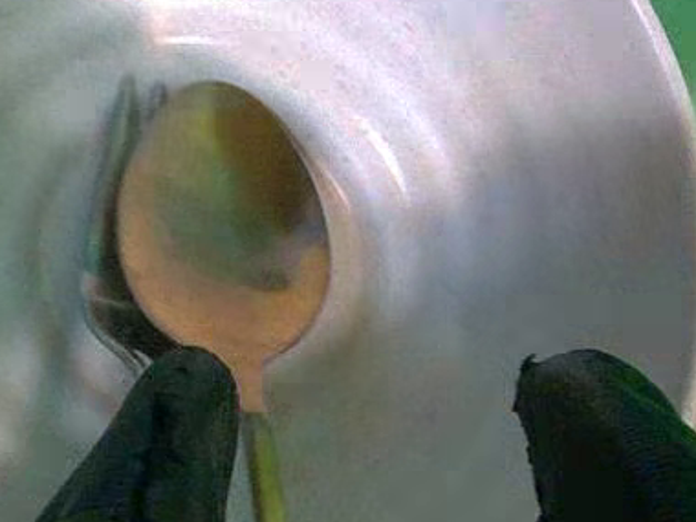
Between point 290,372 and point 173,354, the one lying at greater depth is point 290,372.
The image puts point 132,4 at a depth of 14 centimetres.
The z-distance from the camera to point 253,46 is 15 centimetres.
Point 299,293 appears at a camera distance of 15 centimetres.
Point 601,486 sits 7 centimetres from the camera.
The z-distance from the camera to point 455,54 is 15 centimetres.
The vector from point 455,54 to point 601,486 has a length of 10 centimetres.
